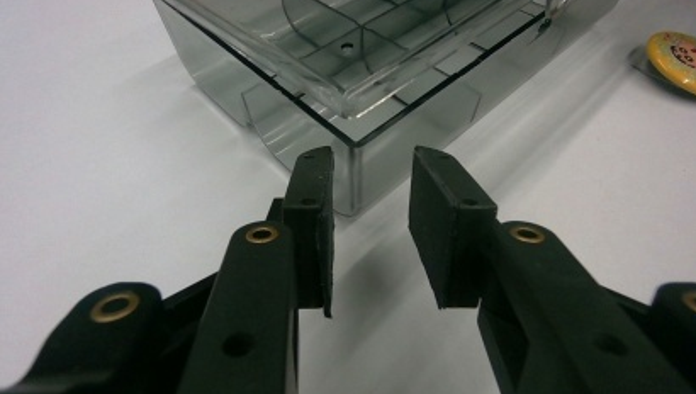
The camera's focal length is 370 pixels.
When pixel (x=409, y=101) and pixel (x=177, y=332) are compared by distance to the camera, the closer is pixel (x=177, y=332).
